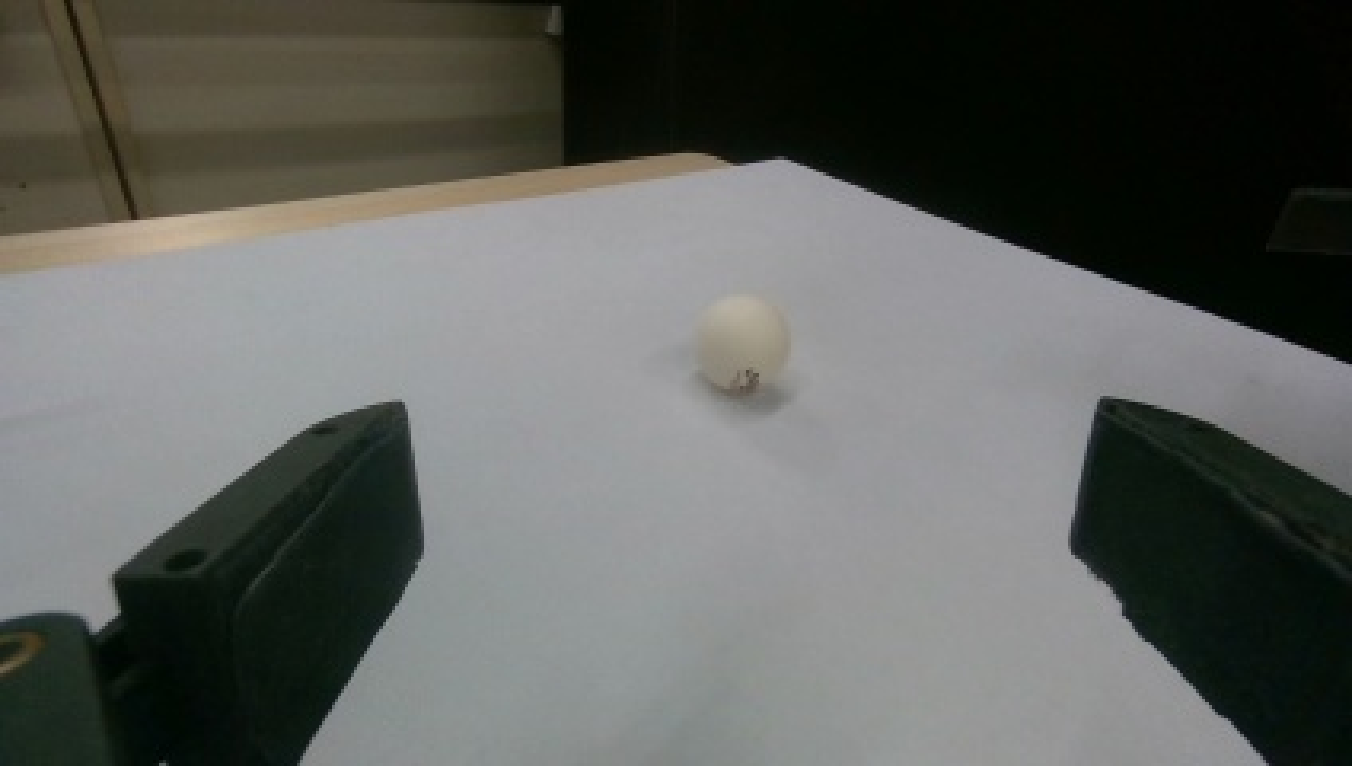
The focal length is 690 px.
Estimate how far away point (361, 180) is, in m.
1.54
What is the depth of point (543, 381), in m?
0.28
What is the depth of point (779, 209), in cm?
50.2
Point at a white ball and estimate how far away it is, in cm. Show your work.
Position in the image: (744, 327)
Edges: (744, 295), (744, 390)
Apparent span = 390 - 295 = 95 px
True span ≈ 3.9 cm
Distance from the camera = focal length × true span / apparent span = 690 × 3.9 / 95 = 28.3 cm
